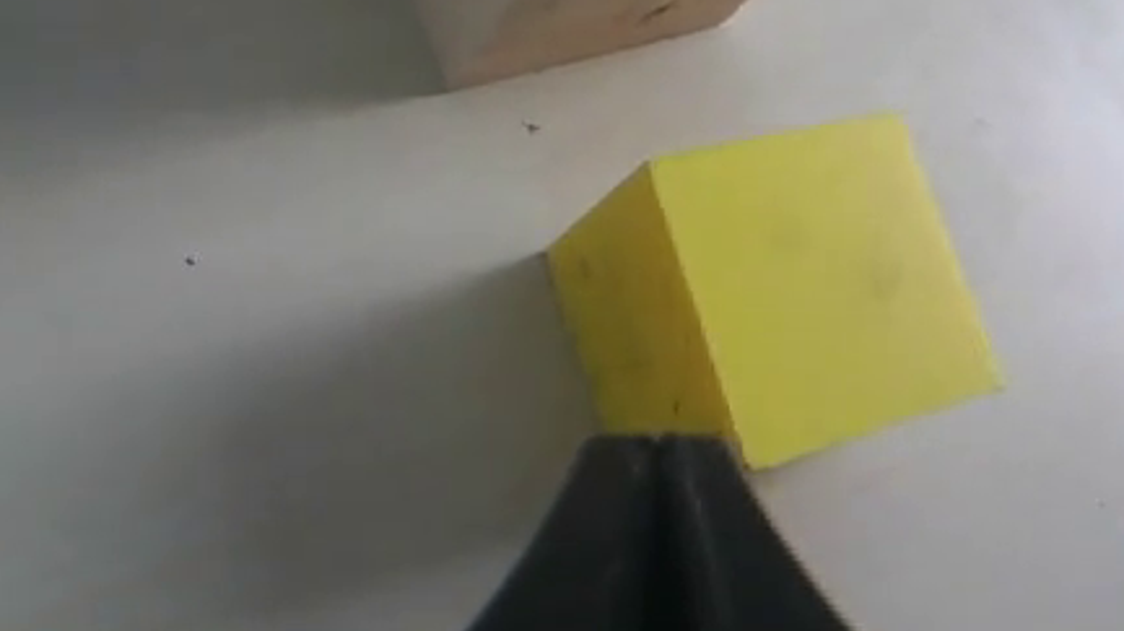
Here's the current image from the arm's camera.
The span of the yellow cube from edge to edge is 8.1 cm.
Measured from the camera, the yellow cube is 23.5 cm away.
